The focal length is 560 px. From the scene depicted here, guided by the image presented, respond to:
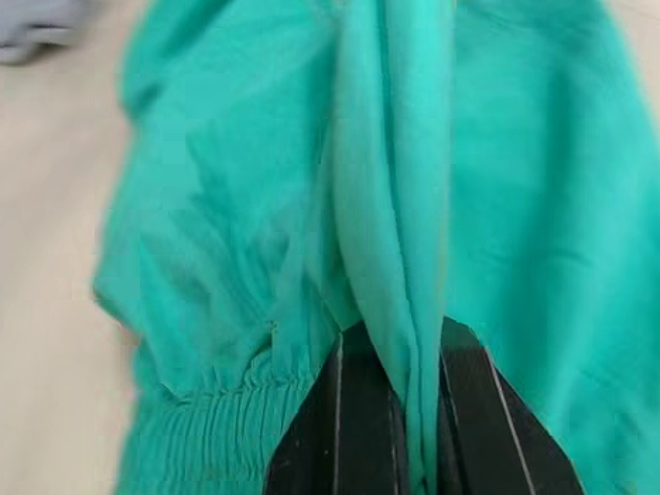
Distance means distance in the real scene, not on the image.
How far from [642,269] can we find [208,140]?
4.86 inches

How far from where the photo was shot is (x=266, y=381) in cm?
10.8

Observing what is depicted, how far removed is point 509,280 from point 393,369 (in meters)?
0.07

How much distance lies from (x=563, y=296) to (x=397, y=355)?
0.07m

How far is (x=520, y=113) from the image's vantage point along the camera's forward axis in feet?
0.58

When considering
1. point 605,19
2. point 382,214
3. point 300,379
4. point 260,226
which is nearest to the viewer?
point 382,214

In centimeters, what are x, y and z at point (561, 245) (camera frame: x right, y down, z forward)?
(5.7, -0.1, 13.1)

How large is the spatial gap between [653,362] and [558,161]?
65 millimetres

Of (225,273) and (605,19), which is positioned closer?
(225,273)

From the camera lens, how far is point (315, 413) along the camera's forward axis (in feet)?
0.21

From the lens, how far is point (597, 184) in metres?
0.14

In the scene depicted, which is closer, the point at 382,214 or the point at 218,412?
the point at 382,214

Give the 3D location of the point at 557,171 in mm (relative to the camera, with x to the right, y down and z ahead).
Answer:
(65, -22, 154)

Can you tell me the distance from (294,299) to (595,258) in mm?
73

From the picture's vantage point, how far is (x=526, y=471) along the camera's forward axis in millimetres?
58

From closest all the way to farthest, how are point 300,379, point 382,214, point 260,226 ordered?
point 382,214, point 300,379, point 260,226

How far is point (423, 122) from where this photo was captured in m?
0.08

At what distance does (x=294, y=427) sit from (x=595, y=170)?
0.402 feet

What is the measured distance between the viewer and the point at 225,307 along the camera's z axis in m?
0.13

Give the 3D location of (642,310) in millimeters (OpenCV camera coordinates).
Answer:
(74, 15, 124)

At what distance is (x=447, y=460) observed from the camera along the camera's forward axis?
61 mm

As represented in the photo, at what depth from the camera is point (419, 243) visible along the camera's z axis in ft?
0.24

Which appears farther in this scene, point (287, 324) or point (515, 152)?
point (515, 152)
